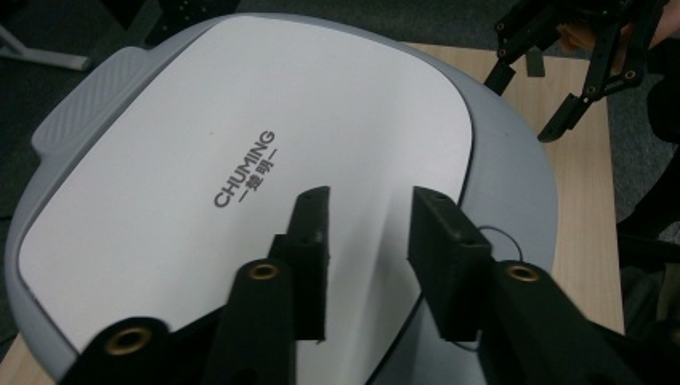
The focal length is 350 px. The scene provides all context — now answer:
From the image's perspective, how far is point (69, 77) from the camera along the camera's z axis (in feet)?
5.19

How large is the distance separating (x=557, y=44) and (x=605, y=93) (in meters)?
1.39

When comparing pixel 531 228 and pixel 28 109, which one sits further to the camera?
pixel 28 109

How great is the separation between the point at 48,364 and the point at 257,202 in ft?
0.29

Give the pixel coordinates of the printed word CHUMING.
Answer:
[244, 169]

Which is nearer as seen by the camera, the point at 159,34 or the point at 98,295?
the point at 98,295

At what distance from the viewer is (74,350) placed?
10.6 cm

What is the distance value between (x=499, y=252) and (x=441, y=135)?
0.162 ft

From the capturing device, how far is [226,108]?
0.16m

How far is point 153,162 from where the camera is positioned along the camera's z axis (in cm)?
14.6

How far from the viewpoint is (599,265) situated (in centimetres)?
34.4

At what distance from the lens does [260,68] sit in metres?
0.17

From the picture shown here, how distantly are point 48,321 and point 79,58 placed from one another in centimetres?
192.8

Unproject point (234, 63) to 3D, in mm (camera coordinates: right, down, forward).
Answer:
(-51, -63, 168)

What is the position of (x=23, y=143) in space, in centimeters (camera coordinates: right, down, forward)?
(-131.6, -20.5, 143.4)

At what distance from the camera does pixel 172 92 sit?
0.16 m

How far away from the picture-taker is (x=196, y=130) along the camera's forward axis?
0.15m

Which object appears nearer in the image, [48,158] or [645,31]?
[48,158]
